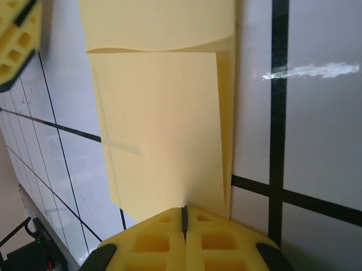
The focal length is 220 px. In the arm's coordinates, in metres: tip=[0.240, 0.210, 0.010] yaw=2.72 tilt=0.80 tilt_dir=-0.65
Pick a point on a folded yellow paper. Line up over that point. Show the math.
Folded yellow paper: at (164, 130)
Where the gripper would land: (190, 217)
Gap right in the picture ≈ -0.011 m
Gap up in the picture ≈ 0.037 m
Picture right, in the arm's axes = (cos(yaw), sin(yaw)) = (cos(2.72), sin(2.72)) = (-0.912, 0.409)
Picture up, in the arm's axes = (-sin(yaw), cos(yaw)) = (-0.409, -0.912)
Move = gap right × picture right + gap up × picture up = -0.011 × (-0.912, 0.409) + 0.037 × (-0.409, -0.912) = (-0.005, -0.038) m
Target = tip + move = (0.240, 0.210) + (-0.005, -0.038) = (0.235, 0.172) m
Distance to move = √((-0.005)² + (-0.038)²) = 0.038 m
Lined up to begin with (within 0.02 m)? 0.038 ≥ 0.02, so no
